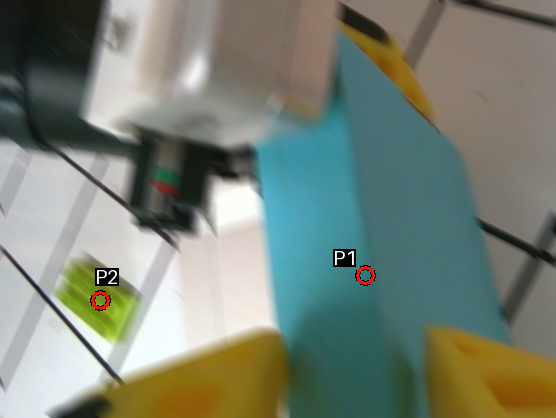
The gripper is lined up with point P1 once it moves 0.002 metres to the right and 0.020 metres up.
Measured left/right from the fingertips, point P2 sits 0.168 metres to the left.
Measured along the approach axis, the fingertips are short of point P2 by 0.163 metres.
